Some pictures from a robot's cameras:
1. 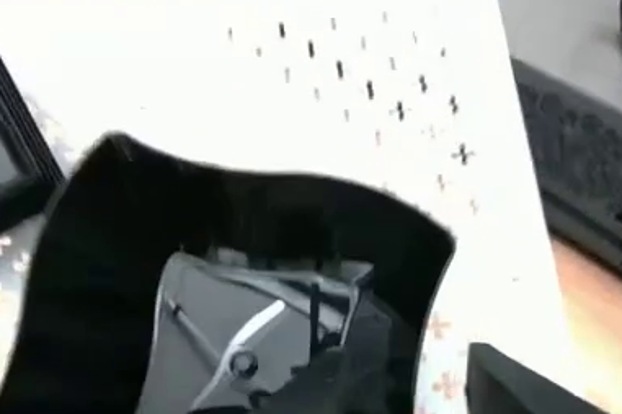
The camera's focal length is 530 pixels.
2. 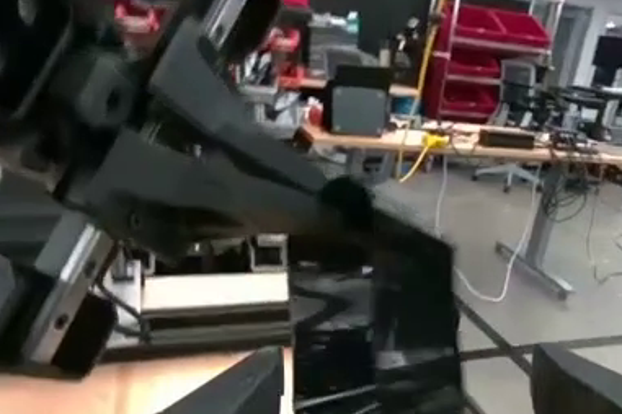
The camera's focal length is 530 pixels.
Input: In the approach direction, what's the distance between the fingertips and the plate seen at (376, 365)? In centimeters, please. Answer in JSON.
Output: {"result_cm": 3.7}
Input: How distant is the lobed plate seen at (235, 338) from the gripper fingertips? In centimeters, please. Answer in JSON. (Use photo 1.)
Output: {"result_cm": 4.8}
